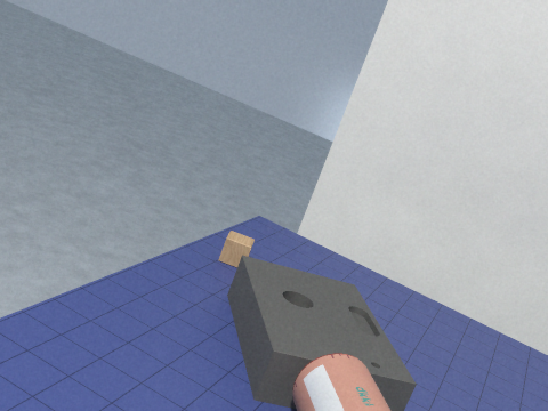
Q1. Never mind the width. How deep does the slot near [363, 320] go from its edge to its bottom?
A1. 0.5 cm

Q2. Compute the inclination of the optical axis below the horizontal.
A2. 16°

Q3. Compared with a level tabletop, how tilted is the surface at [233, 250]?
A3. 90°

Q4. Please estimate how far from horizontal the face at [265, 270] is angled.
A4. 0°

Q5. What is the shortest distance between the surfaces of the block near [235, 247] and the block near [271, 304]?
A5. 6.2 cm

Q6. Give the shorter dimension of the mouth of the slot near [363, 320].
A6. 1.7 cm

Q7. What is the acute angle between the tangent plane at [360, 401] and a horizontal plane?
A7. 16°

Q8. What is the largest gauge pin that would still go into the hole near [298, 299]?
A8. 2.5 cm

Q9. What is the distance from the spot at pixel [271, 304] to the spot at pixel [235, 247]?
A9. 14.9 cm

